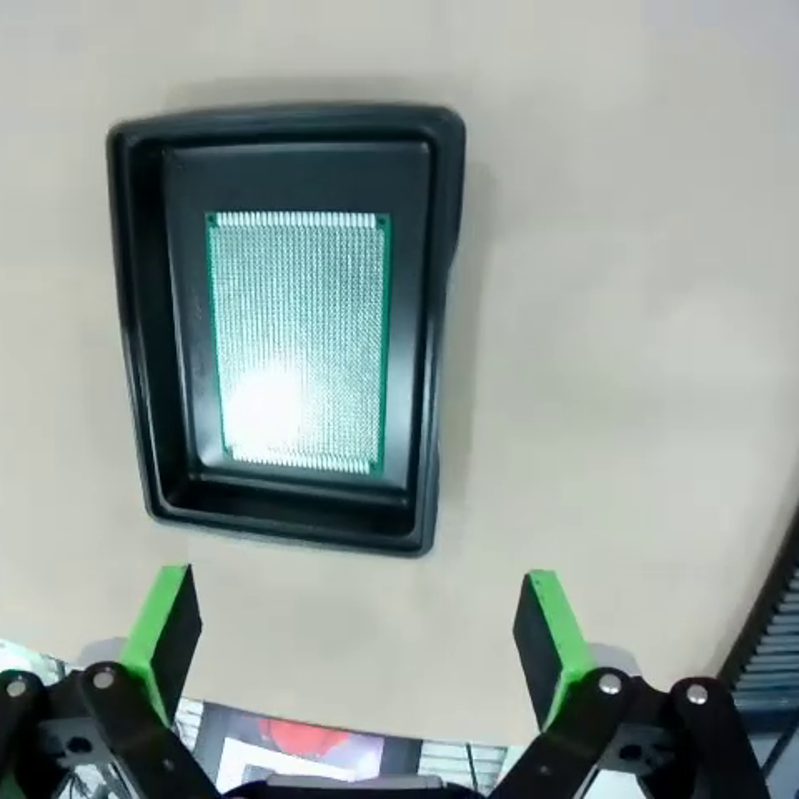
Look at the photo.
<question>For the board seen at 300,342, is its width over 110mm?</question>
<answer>No</answer>
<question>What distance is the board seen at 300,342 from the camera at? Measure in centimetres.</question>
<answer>26.1cm</answer>
